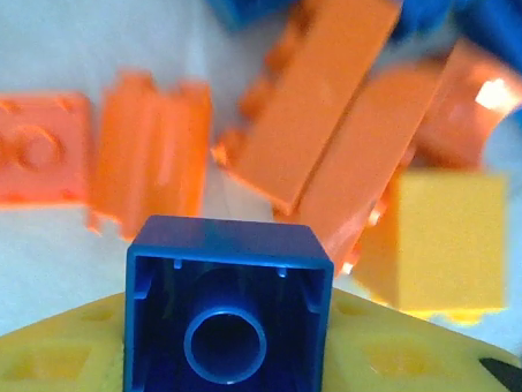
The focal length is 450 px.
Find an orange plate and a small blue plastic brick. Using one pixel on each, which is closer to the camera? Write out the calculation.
Orange plate: pixel (340, 27), depth ≈ 11.9 cm
Small blue plastic brick: pixel (227, 296), depth ≈ 7.6 cm
Compare the depths: 7.6 < 11.9
Closer: small blue plastic brick
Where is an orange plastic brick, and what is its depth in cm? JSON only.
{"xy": [5, 150], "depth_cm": 12.8}
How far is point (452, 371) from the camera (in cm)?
6.1
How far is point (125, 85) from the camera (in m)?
0.117
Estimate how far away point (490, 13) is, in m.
0.136
